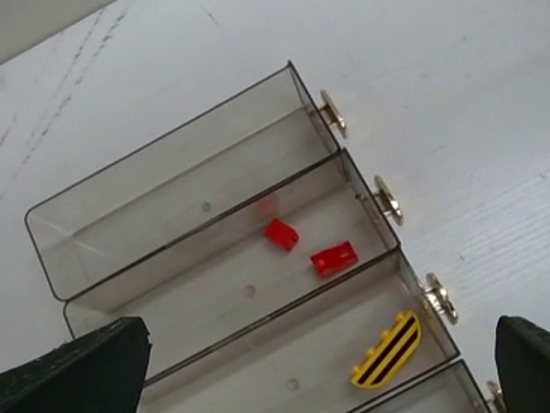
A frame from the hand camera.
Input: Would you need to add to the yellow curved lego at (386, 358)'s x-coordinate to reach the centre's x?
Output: no
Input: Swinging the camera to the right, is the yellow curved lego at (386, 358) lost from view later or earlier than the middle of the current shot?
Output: later
